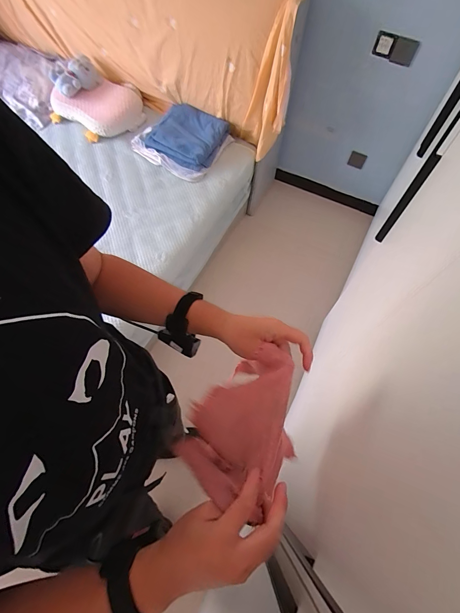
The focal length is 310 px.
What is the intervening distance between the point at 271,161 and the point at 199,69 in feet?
2.43

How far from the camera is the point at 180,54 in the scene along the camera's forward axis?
1456mm

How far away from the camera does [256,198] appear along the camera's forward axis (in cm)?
199.2

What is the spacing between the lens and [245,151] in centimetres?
165.8

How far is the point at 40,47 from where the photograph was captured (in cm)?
173.9

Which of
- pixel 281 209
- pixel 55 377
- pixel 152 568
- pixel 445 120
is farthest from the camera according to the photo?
pixel 281 209

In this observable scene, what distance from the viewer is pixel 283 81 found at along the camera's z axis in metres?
1.34

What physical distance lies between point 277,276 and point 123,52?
1391mm

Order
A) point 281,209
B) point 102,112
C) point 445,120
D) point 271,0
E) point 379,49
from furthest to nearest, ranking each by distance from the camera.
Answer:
point 281,209, point 102,112, point 379,49, point 271,0, point 445,120

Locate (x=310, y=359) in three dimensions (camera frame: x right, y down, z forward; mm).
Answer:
(113, 74, 440)

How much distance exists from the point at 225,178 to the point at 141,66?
2.248ft

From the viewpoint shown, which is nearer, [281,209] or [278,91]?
[278,91]

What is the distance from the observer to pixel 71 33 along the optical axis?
1.60 m

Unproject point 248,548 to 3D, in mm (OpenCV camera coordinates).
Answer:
(18, 235, 304)

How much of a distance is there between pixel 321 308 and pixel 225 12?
1.42 m

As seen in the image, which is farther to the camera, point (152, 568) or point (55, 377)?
point (55, 377)

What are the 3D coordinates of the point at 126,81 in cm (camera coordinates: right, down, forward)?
(-55.3, -120.6, 167.6)

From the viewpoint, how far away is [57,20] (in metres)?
1.58

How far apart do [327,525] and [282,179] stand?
6.178ft

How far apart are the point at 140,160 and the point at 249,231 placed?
73.5cm

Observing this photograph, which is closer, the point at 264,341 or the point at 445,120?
the point at 264,341

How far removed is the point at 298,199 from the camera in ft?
6.71

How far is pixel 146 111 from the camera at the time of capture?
174.5 centimetres
